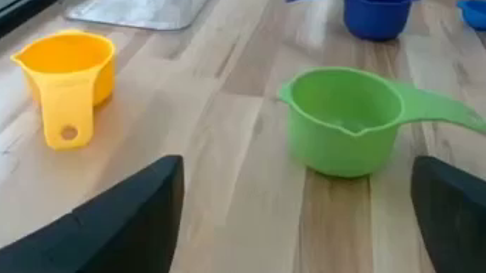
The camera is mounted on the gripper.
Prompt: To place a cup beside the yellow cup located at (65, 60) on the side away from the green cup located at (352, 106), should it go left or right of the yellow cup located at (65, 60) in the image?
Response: left

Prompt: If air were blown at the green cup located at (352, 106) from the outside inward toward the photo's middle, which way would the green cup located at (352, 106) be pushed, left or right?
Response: left

